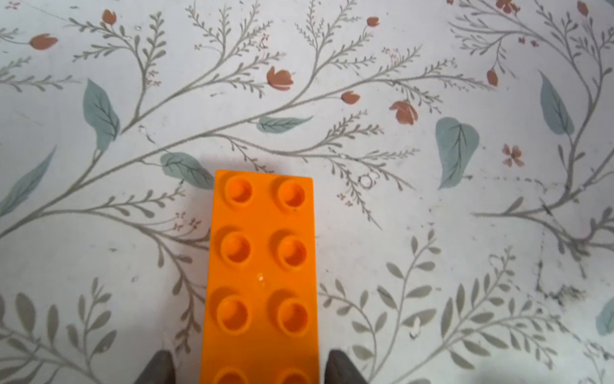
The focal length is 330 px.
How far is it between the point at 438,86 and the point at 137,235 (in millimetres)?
135

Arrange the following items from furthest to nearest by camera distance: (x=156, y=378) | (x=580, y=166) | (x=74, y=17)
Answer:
(x=580, y=166) → (x=74, y=17) → (x=156, y=378)

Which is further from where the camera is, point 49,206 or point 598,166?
point 598,166

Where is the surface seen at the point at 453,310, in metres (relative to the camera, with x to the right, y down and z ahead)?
(0.048, 0.037, 0.121)

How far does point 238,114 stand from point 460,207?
91 millimetres

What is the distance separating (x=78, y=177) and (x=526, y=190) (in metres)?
0.169

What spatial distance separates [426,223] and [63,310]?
12.4 centimetres

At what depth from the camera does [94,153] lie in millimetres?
103

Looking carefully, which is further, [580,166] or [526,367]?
[580,166]

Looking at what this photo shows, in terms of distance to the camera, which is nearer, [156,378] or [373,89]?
[156,378]

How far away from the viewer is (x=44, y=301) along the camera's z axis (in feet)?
0.284

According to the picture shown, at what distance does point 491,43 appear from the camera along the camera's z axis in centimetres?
16.8

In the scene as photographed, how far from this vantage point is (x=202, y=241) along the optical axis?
0.343 feet

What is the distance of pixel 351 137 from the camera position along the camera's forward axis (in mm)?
132

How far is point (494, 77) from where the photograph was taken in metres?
0.162

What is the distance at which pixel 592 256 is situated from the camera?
14.4 cm

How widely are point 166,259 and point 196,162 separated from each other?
0.109ft

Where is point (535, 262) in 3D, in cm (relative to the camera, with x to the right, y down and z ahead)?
(8.2, 2.4, 13.6)

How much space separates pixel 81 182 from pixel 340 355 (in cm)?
9.6

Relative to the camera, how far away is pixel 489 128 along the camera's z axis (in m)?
0.152

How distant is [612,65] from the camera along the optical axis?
0.603 ft

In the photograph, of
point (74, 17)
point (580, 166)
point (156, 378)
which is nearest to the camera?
point (156, 378)

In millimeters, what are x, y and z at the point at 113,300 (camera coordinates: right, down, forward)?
(-59, 31, 92)
